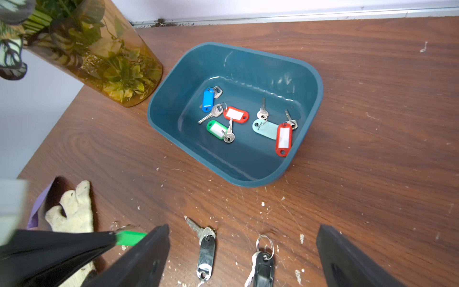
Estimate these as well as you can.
Operator: Which way must the green-tagged key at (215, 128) move to reach the red tag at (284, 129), left or right?
Robot: right
Operator: Picture the gripper moving 400 mm forward the way it points: would its fingertips end up short of the red tag?
Robot: no
